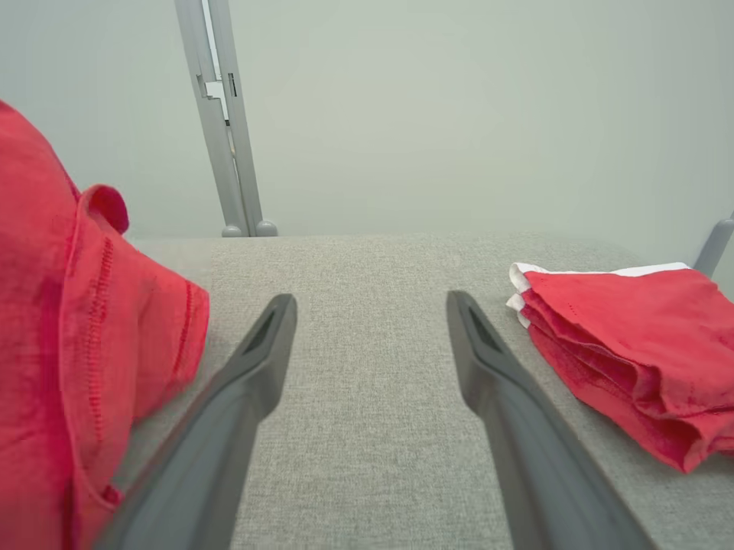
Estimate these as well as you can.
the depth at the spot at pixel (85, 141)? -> 24.8 inches.
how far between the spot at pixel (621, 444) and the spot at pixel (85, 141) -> 32.6 inches.
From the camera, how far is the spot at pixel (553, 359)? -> 9.6 inches.
